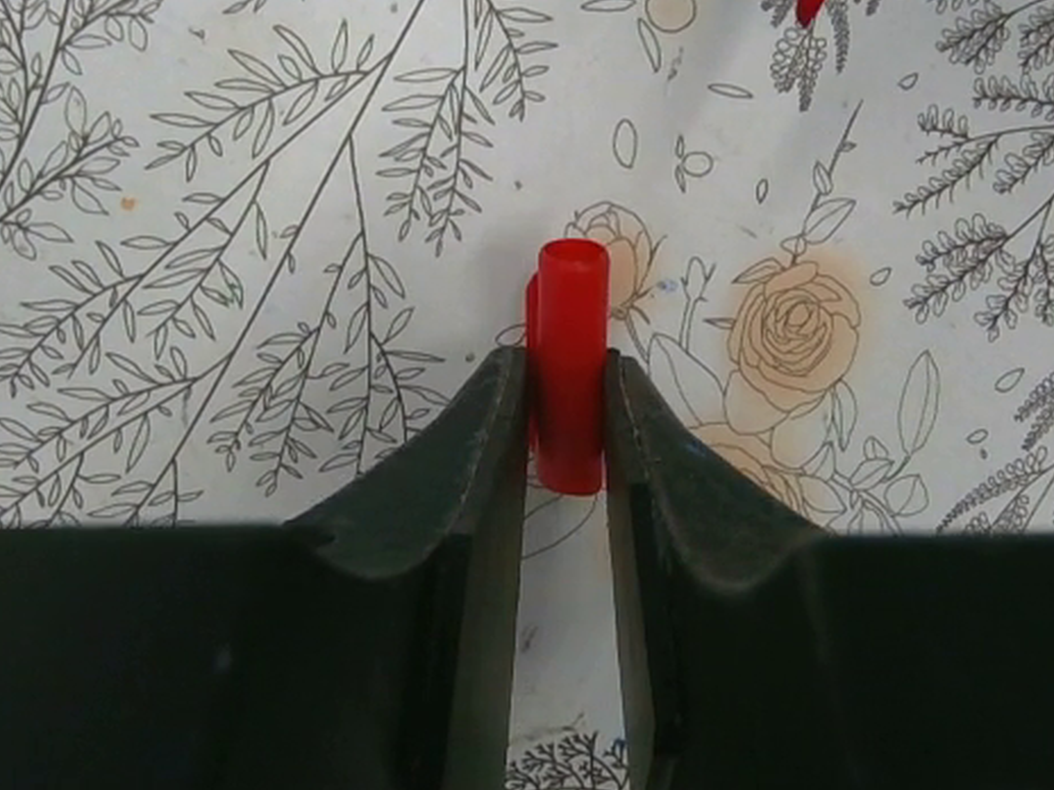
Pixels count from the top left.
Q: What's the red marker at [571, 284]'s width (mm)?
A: roughly 11 mm
